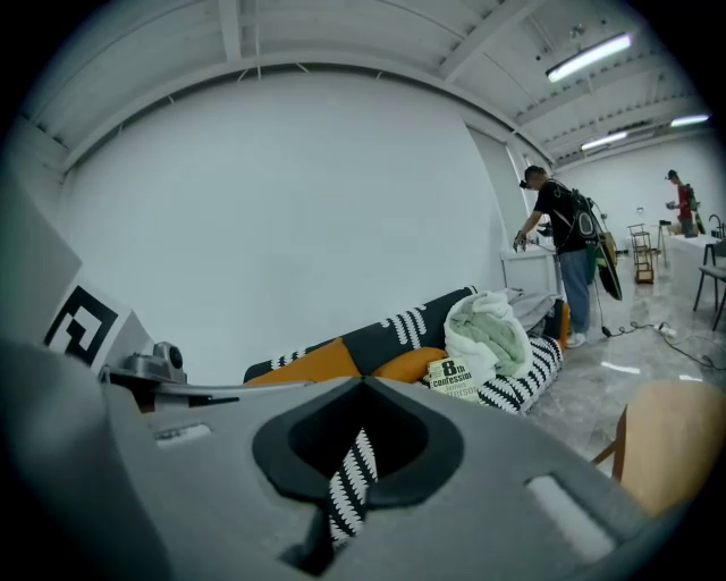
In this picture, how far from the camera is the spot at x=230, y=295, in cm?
69.9 centimetres

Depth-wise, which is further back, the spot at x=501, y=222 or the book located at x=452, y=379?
The spot at x=501, y=222

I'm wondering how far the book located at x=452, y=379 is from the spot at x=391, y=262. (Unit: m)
0.671 metres

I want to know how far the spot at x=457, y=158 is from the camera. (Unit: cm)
118.1 centimetres

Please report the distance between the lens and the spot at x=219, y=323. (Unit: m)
0.681 metres

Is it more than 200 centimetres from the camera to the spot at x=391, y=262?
No

